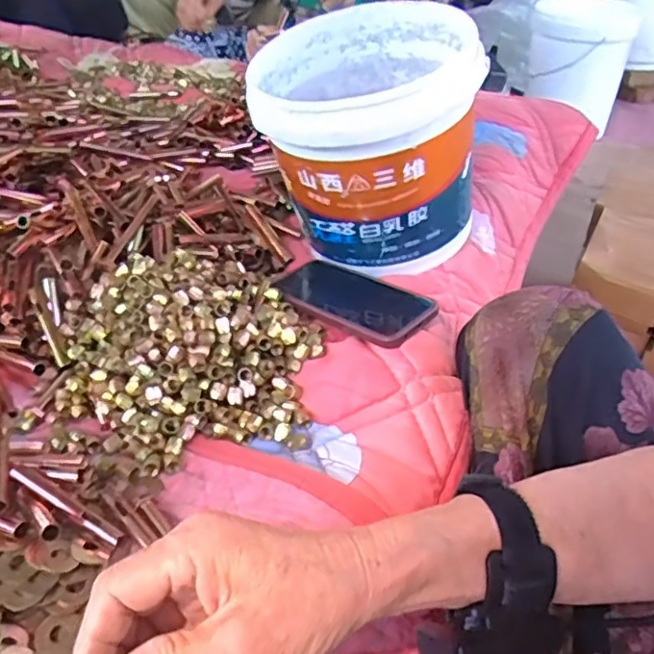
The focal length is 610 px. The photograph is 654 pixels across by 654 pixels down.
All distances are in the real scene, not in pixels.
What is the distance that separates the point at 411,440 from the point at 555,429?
4.18 inches

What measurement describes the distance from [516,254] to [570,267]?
0.836 meters

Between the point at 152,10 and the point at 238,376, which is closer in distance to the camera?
the point at 238,376

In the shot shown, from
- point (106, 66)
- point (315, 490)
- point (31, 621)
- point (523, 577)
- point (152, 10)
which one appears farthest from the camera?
point (152, 10)

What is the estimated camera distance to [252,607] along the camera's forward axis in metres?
0.248

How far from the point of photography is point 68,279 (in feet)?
1.806

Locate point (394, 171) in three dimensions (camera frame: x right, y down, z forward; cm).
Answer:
(5.8, -13.4, 51.9)

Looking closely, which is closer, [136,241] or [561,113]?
[136,241]

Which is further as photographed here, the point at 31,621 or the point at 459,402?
the point at 459,402

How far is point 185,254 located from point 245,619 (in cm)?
40.6

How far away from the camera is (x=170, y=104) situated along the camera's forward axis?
102.0 cm

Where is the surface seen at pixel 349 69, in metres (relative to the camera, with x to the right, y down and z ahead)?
(0.025, -0.286, 0.670)

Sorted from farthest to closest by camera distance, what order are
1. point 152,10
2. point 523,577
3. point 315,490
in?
point 152,10
point 315,490
point 523,577

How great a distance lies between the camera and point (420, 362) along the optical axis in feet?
1.646

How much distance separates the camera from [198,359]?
49.1cm

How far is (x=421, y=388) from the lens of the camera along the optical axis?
485 millimetres

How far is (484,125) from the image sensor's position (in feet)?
2.837

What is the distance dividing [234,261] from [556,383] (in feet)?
1.094

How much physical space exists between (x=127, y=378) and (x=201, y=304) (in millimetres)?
85

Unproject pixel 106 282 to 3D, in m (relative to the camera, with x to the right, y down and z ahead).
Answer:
(-0.200, -0.041, 0.555)

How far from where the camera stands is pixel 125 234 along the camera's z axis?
0.602 metres

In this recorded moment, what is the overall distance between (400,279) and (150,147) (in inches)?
17.19

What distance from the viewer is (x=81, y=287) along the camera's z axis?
0.551 m
